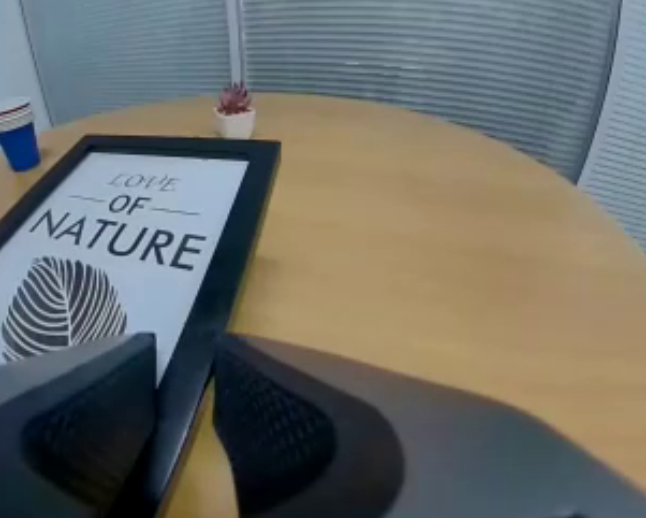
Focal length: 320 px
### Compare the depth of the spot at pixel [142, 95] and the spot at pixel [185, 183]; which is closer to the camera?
The spot at pixel [185, 183].

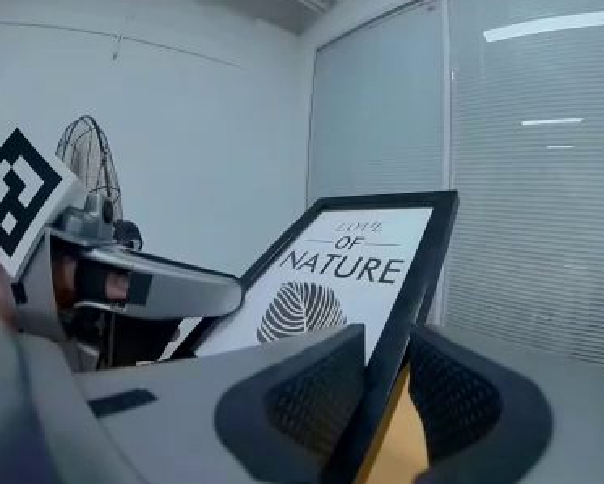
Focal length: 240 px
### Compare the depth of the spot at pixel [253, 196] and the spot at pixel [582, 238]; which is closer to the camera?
The spot at pixel [582, 238].

